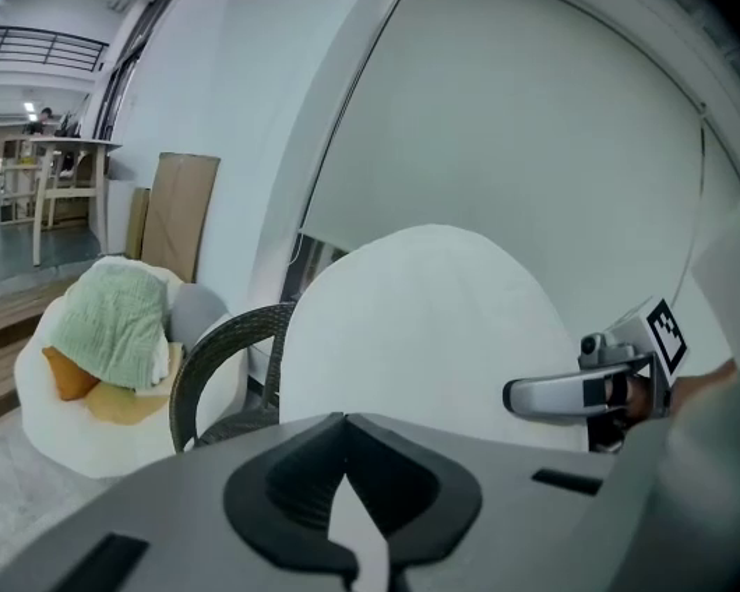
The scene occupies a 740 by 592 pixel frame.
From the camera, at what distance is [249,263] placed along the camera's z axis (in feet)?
2.403

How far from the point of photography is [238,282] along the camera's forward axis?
0.766 meters

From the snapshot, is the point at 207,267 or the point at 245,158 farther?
the point at 207,267

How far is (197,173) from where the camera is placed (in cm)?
72.3

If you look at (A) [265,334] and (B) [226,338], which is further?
(A) [265,334]

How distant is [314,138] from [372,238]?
0.462 meters

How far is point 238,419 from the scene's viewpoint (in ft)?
1.427

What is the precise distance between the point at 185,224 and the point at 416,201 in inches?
41.35

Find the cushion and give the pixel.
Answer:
(422, 330)

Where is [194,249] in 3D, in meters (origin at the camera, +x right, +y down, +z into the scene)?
(-0.802, -0.237, 0.786)

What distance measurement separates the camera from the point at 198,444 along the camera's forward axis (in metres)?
0.316

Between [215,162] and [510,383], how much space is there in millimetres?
1137

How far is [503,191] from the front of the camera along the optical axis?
0.675m

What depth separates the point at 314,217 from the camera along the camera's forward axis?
85.6cm

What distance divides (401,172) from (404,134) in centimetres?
15.9

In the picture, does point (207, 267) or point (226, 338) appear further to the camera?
point (207, 267)

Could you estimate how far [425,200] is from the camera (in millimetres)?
748

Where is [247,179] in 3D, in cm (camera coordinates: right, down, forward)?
(-44.6, -45.2, 67.3)
